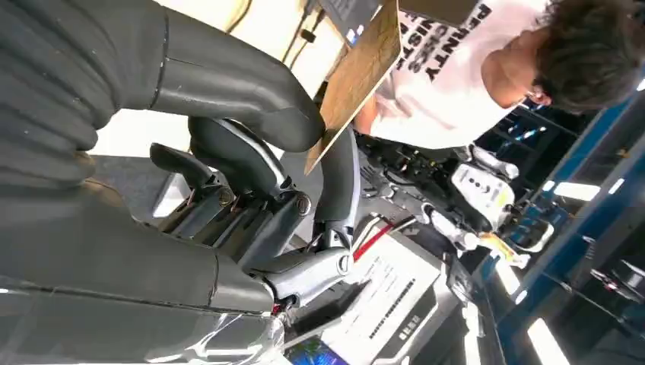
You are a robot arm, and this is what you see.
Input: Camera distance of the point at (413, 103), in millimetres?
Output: 997 mm.
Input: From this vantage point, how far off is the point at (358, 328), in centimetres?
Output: 692.2 cm.
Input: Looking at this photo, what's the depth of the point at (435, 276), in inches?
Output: 269.4 in.
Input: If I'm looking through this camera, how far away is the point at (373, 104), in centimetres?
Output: 102.0 cm.
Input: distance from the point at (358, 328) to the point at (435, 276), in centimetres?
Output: 194.7 cm.
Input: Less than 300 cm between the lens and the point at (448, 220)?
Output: Yes.
